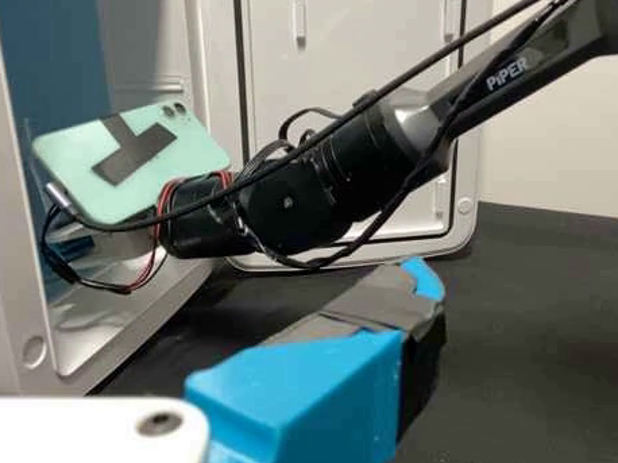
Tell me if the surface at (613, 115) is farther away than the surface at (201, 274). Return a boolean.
True
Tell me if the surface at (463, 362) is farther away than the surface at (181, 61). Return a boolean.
False
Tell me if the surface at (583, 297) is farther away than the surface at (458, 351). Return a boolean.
True
